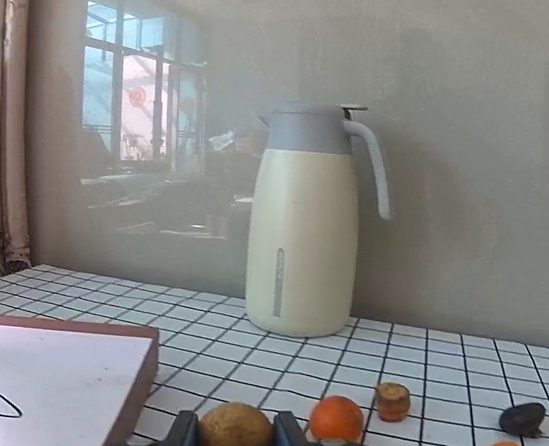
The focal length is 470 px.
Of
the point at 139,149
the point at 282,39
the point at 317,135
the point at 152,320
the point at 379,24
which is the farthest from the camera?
the point at 139,149

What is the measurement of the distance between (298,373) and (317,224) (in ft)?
0.54

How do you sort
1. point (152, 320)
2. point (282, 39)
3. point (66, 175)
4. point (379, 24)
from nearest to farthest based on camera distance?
point (152, 320)
point (379, 24)
point (282, 39)
point (66, 175)

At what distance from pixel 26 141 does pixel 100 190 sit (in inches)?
8.26

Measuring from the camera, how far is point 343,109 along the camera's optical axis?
1.766 feet

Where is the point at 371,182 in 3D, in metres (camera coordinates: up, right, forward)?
(0.055, 0.127, 0.622)

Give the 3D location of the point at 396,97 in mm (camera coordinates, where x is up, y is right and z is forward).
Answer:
(172, 164, 615)

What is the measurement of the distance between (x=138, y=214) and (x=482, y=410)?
58.3 cm

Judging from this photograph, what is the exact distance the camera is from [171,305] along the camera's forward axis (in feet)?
2.07

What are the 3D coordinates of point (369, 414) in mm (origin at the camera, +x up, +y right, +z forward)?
(-162, 84, 383)

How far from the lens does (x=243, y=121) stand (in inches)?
26.96

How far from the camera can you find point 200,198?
71.8 centimetres

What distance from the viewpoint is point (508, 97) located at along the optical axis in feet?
1.86

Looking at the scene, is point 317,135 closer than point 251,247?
Yes

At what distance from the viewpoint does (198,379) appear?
0.43m

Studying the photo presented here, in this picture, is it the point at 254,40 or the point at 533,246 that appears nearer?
the point at 533,246

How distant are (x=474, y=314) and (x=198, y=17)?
588 millimetres

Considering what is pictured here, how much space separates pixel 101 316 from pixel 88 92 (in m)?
0.41

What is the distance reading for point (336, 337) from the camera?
55.6 cm

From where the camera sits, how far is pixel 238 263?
27.87 inches

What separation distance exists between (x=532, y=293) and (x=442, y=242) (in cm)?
14.4

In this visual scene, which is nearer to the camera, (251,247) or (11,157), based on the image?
(251,247)

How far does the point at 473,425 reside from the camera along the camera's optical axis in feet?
1.21
